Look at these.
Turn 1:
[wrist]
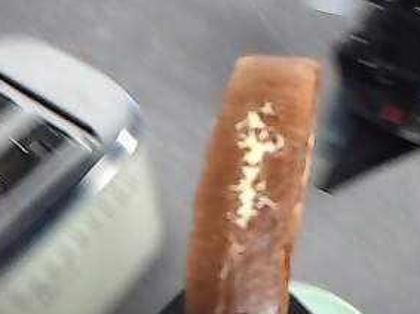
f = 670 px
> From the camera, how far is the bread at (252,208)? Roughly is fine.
Its depth is about 97 mm.
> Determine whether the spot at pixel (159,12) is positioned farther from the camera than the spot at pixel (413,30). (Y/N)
Y
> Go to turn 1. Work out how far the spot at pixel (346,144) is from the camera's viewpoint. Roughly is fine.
427 mm, roughly.
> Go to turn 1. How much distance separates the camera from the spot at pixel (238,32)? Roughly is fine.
755 mm or so.
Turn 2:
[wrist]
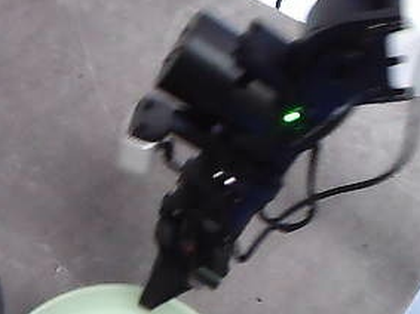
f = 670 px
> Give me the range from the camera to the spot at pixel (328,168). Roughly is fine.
It's 844 mm away.
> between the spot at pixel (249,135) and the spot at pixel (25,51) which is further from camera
The spot at pixel (25,51), by depth.
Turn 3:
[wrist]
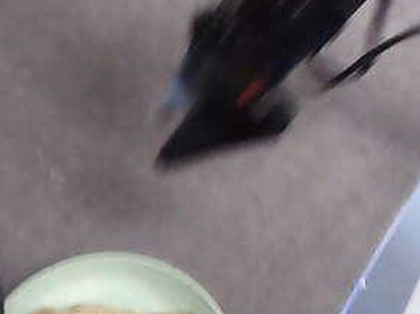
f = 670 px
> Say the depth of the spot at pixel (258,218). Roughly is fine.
Around 666 mm.
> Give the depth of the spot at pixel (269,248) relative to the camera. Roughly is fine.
It's 645 mm away.
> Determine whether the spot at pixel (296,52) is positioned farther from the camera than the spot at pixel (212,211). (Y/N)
N
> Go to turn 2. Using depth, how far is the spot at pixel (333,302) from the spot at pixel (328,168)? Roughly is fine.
The distance is about 205 mm.
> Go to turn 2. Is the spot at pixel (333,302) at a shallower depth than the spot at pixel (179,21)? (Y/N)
Y
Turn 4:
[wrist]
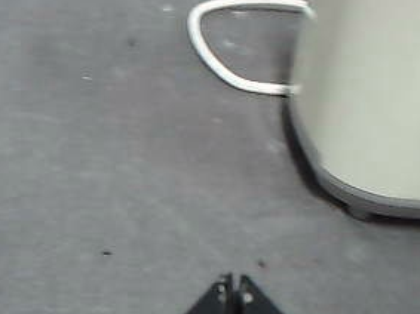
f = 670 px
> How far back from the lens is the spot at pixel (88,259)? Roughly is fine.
The depth is 316 mm.
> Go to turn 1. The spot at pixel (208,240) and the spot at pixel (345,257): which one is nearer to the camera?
I'd say the spot at pixel (208,240).
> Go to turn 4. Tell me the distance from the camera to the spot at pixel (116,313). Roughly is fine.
Maybe 290 mm.
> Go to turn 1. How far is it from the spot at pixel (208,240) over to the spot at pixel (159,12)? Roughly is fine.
It comes to 708 mm.
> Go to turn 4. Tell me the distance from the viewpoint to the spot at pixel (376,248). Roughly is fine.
The depth is 342 mm.
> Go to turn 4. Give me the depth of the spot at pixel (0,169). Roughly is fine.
Somewhere near 370 mm.
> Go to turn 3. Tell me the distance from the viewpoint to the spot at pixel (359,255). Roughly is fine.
I'd estimate 655 mm.
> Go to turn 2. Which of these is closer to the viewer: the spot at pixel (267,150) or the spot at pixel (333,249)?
The spot at pixel (267,150) is in front.
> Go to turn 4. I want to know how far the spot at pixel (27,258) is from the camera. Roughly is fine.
Close to 314 mm.
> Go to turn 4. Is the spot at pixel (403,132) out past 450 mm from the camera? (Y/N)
N
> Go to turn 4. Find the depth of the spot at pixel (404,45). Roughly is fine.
That's 298 mm.
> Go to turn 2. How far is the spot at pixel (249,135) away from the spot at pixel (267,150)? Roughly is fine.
Roughly 15 mm in a straight line.
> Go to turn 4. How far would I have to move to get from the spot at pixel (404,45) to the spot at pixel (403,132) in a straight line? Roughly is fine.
Roughly 44 mm in a straight line.
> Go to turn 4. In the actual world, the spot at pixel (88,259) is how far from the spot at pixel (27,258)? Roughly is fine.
27 mm or so.
